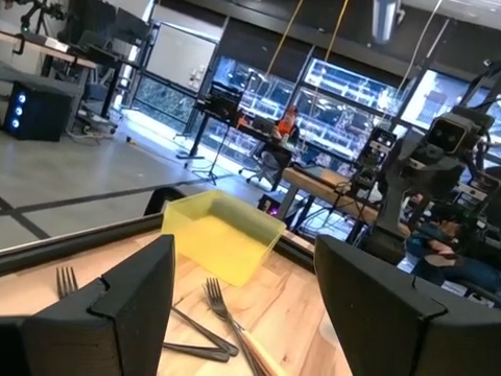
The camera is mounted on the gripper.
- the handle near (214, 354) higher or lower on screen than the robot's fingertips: lower
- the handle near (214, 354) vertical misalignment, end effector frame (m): 0.25 down
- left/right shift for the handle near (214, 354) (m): 0.01 left
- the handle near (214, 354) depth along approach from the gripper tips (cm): 20
